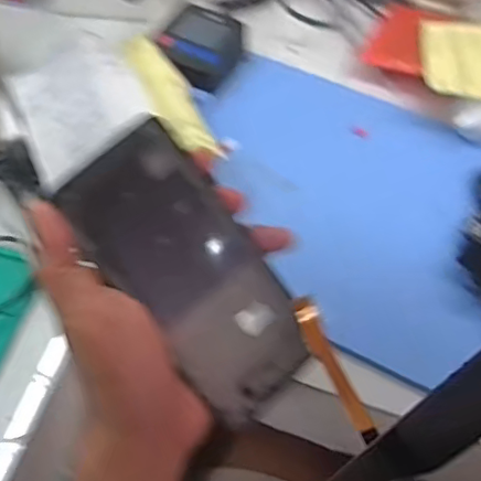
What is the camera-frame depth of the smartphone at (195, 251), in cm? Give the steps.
Edge pixels: (98, 155), (283, 388)
Physical span across the line of sight: about 15.3 cm
Apparent span = sqrt((283 - 98)^2 + (388 - 155)^2) = 298 px
Focal length: about 640 px
Distance from the camera = focal length * physical span / apparent span = 640 * 15.3 / 298 = 32.9 cm
